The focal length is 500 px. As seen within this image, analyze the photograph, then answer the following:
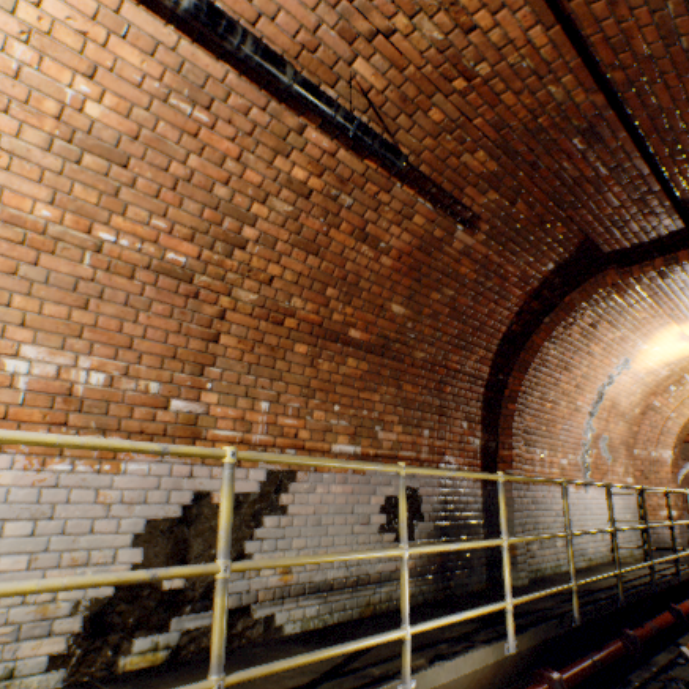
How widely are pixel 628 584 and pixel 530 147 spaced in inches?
216

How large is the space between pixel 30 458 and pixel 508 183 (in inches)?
168

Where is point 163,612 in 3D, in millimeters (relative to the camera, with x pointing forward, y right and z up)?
(3301, -1203, -1797)

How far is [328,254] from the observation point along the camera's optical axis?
442 cm

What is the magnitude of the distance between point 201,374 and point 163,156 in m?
1.49

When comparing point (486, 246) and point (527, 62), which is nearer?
point (527, 62)

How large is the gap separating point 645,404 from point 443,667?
931 cm

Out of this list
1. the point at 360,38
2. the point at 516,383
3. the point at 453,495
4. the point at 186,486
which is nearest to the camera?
the point at 360,38

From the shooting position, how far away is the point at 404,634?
2.83 metres

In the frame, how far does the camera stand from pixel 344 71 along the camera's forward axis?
3493mm

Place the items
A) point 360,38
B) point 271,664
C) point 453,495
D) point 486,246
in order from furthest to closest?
point 453,495, point 486,246, point 360,38, point 271,664

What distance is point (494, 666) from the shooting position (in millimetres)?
3460

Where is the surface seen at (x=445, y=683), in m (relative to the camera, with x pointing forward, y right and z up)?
(3.03, 0.65, -2.18)

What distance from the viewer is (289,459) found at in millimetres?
2559

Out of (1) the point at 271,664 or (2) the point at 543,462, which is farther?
(2) the point at 543,462

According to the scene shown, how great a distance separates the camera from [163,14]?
9.81ft

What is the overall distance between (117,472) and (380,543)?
2612 mm

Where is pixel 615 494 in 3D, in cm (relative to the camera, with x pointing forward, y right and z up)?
(900, 511, -283)

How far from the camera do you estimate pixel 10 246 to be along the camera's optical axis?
3081 millimetres

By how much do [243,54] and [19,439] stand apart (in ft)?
7.21

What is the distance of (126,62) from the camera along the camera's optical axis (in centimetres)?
307

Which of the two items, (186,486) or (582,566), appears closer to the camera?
(186,486)

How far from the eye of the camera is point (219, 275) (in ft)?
12.8
